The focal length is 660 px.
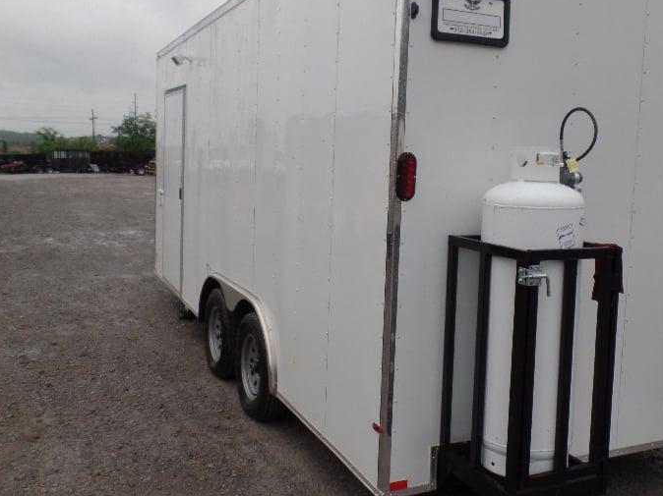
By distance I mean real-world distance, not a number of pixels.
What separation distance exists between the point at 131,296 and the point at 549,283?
6.75 meters

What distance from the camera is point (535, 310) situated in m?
2.59

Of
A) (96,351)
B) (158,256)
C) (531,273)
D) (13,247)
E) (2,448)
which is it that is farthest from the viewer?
(13,247)

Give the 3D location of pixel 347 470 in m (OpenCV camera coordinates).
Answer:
(0.09, 1.30, 3.93)

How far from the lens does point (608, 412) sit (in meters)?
2.78

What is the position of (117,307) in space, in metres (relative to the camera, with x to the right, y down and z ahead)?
(-2.51, 0.70, 7.81)

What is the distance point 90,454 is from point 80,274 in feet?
19.9

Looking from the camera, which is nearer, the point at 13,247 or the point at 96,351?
the point at 96,351

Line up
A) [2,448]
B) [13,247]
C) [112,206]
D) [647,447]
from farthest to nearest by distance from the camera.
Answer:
[112,206] > [13,247] > [2,448] > [647,447]

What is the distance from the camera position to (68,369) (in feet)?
18.5

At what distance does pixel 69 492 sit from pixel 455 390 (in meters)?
2.20

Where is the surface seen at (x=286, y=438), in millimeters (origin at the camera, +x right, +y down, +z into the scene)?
(-288, 1225, 4329)

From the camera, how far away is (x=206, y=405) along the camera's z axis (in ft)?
16.1

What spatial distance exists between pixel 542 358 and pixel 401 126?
3.58 ft

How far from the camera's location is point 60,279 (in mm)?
9302

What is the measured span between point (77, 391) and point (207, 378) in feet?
3.28

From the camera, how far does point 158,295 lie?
8.55m

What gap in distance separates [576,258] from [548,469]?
87 cm

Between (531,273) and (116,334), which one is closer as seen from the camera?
(531,273)

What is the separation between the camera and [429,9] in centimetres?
268

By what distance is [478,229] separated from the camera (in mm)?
2927

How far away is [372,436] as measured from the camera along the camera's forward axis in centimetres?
298

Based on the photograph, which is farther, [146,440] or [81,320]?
[81,320]
